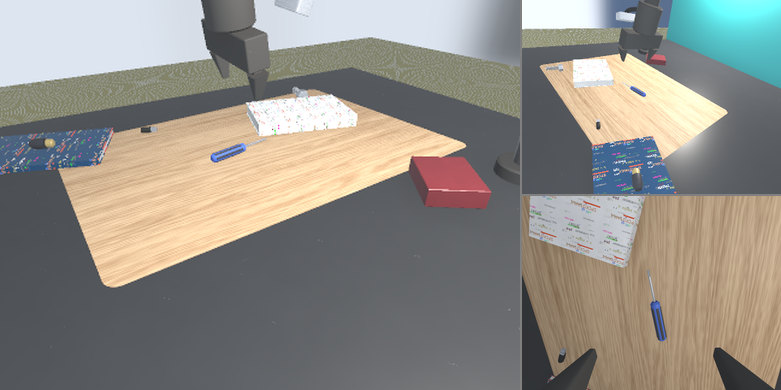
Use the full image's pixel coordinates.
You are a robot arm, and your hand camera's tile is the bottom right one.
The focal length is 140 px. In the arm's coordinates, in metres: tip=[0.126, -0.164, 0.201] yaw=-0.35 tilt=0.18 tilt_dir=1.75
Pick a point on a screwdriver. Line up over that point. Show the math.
Screwdriver: at (657, 315)
Spot straight below the gripper: (660, 303)
Offset right in the picture ≈ -0.004 m
Offset up in the picture ≈ -0.014 m
Picture right, in the arm's axes = (cos(yaw), sin(yaw)) = (cos(-0.35), sin(-0.35)) = (0.939, -0.343)
Picture up, in the arm's axes = (-sin(yaw), cos(yaw)) = (0.343, 0.939)
Move = offset right · picture right + offset up · picture up = -0.004 · (0.939, -0.343) + (-0.014) · (0.343, 0.939) = (-0.009, -0.012) m
Target = tip + move = (0.126, -0.164) + (-0.009, -0.012) = (0.117, -0.176) m
Length of the move = √((-0.009)² + (-0.012)²) = 0.015 m
Lined up before moving (within 0.02 m)? 0.015 < 0.02, so yes
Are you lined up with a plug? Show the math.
Plug: at (562, 355)
Spot straight below the gripper: (660, 303)
Offset right in the picture ≈ -0.194 m
Offset up in the picture ≈ -0.112 m
Picture right, in the arm's axes = (cos(yaw), sin(yaw)) = (cos(-0.35), sin(-0.35)) = (0.939, -0.343)
Picture up, in the arm's axes = (-sin(yaw), cos(yaw)) = (0.343, 0.939)
Move = offset right · picture right + offset up · picture up = -0.194 · (0.939, -0.343) + (-0.112) · (0.343, 0.939) = (-0.221, -0.039) m
Target = tip + move = (0.126, -0.164) + (-0.221, -0.039) = (-0.095, -0.203) m
Length of the move = √((-0.221)² + (-0.039)²) = 0.224 m
Lined up (within 0.02 m)? 0.224 ≥ 0.02, so no
